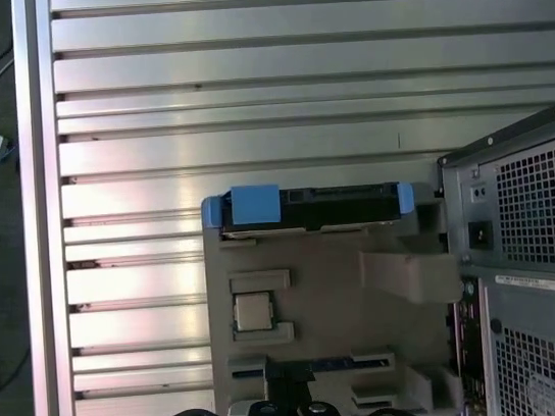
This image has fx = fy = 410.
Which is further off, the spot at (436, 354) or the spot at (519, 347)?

Farther: the spot at (436, 354)

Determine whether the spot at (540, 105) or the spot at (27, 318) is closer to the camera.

The spot at (540, 105) sits closer.

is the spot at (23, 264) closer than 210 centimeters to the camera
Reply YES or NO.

YES.

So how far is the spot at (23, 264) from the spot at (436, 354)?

The distance is about 117.9 centimeters.

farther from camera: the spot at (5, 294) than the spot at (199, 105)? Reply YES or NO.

YES.

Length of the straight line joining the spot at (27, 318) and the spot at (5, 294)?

Approximately 9.6 centimeters.

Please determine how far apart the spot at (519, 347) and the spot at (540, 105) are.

roughly 24.8 centimeters

